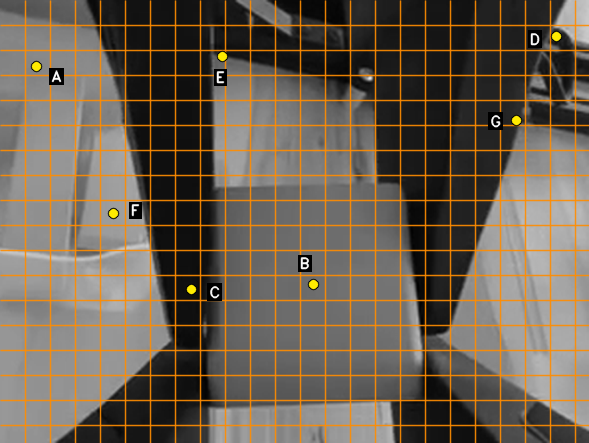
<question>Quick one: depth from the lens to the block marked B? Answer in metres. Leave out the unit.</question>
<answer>0.088</answer>
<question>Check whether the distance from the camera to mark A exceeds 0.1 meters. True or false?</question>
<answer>true</answer>
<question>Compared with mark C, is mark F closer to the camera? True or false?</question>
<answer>false</answer>
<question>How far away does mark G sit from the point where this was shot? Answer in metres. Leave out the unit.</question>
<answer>0.091</answer>
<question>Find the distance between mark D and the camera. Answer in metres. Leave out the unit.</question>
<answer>0.443</answer>
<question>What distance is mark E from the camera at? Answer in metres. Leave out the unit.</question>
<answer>0.406</answer>
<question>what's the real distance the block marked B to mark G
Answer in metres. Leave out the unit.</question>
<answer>0.035</answer>
